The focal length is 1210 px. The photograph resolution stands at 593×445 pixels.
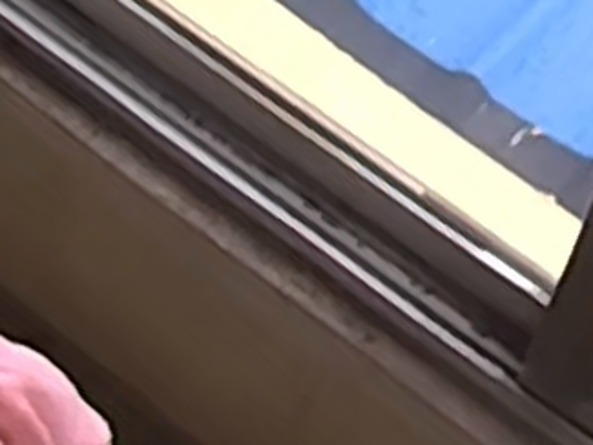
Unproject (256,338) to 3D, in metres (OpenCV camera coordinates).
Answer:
(-0.035, 0.104, 1.077)

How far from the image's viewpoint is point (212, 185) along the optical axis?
2.719 ft

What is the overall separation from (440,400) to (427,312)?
2.28 inches

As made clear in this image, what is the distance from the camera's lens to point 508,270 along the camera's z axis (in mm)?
742

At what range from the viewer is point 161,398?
4.037 feet

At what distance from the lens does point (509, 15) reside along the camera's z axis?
1.581m

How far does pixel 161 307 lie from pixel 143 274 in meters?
0.036

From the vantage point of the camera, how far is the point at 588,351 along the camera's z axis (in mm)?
639

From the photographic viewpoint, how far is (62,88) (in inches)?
34.44

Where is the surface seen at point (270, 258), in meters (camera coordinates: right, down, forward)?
(-0.016, 0.024, 0.806)

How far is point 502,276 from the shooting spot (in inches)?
29.33

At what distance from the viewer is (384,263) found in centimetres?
80.2

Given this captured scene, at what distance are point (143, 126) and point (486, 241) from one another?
0.854ft

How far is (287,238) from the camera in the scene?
814 mm

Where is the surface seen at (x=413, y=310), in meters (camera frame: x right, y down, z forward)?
(0.077, 0.058, 0.789)
